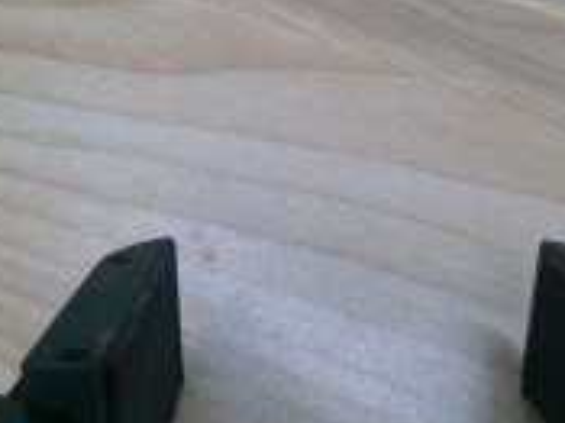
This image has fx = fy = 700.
**Question:** So how far away from us is the spot at pixel column 314, row 360 in this picture in centimeters? Just the number.
**Answer:** 11.0

**Question:** Hey, which is nearer the camera, the spot at pixel column 163, row 56 or the spot at pixel column 298, row 418?
**Answer:** spot at pixel column 298, row 418

**Question:** depth from camera for the spot at pixel column 421, row 295
Use centimeters. Just the number.
**Answer:** 11.6

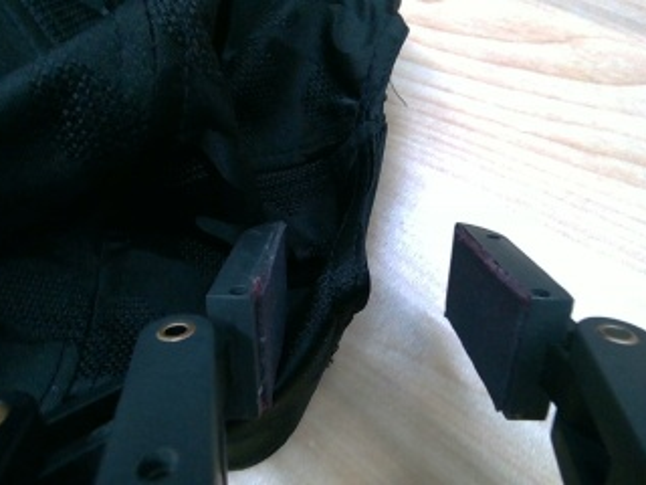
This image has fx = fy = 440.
**Question:** So how far away from us is the spot at pixel column 285, row 415 in this picture in centimeters? Just the number.
**Answer:** 10.0

**Question:** Hey, which is nearer the camera, the spot at pixel column 586, row 386 or the spot at pixel column 51, row 154?
**Answer:** spot at pixel column 586, row 386

**Question:** depth from camera for the spot at pixel column 182, row 332
Use centimeters. Just the number.
**Answer:** 7.0

